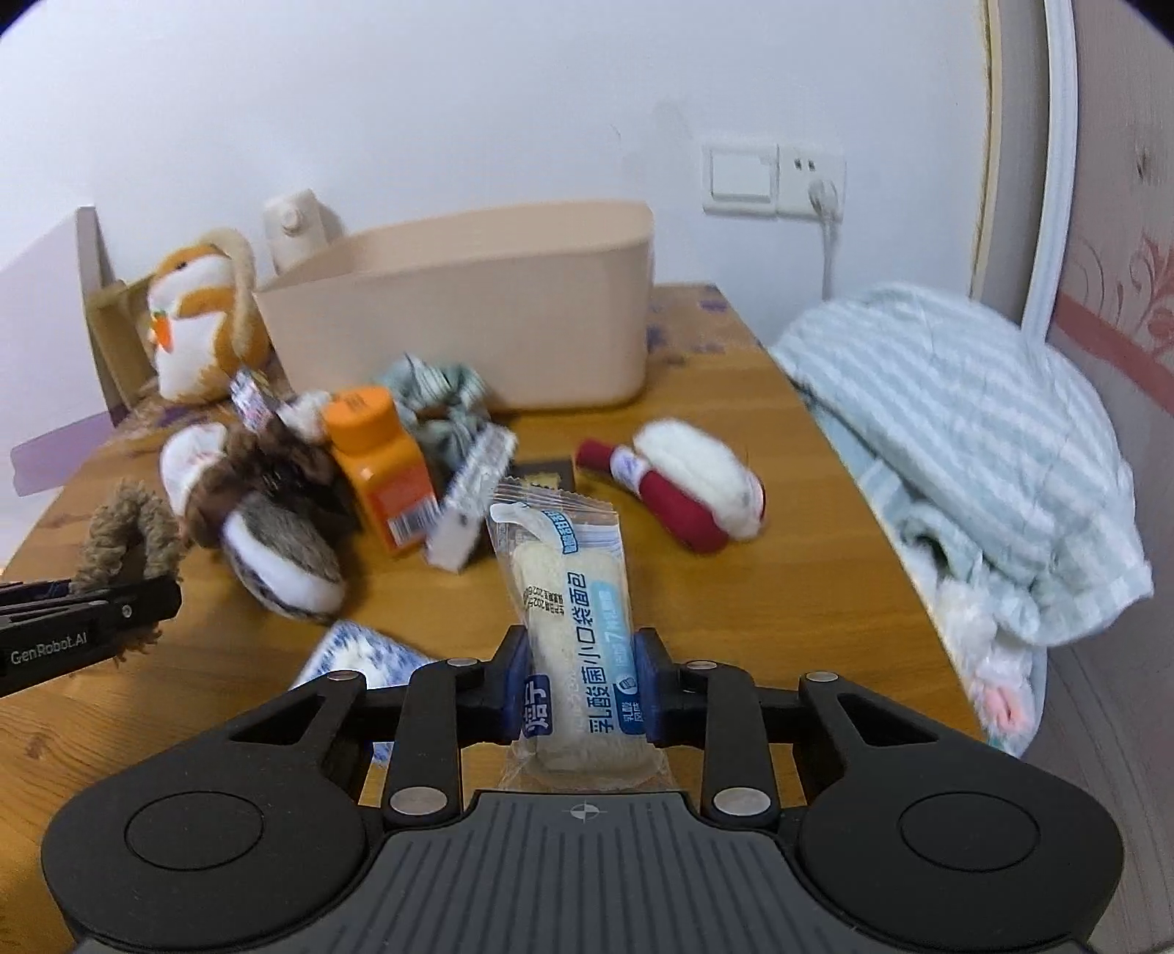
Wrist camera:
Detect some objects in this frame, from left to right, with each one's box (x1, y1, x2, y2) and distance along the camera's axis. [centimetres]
orange and white plush: [147, 229, 270, 404], 41.1 cm
beige storage bin: [256, 201, 652, 409], 30.9 cm
blue and white packet: [291, 620, 434, 765], 20.7 cm
orange bottle: [323, 386, 440, 553], 25.0 cm
gray-green scrunchie: [376, 354, 488, 473], 32.3 cm
blue and white packet: [488, 481, 671, 791], 13.6 cm
white wall socket: [776, 145, 846, 219], 49.1 cm

